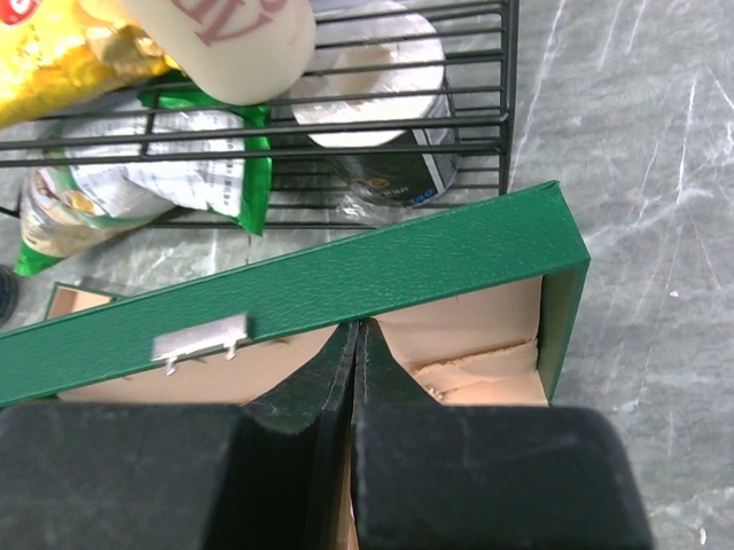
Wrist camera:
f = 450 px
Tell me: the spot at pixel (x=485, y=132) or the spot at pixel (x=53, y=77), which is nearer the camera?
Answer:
the spot at pixel (x=53, y=77)
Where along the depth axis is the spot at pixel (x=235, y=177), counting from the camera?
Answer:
29.6 centimetres
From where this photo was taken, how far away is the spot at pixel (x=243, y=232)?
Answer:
40.3 centimetres
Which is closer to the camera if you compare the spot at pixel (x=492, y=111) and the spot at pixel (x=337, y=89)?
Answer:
the spot at pixel (x=337, y=89)
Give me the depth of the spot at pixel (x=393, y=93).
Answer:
25.1 centimetres
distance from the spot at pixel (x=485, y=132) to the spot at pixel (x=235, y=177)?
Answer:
19.8 centimetres
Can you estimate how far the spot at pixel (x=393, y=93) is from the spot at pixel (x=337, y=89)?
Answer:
3.5 centimetres
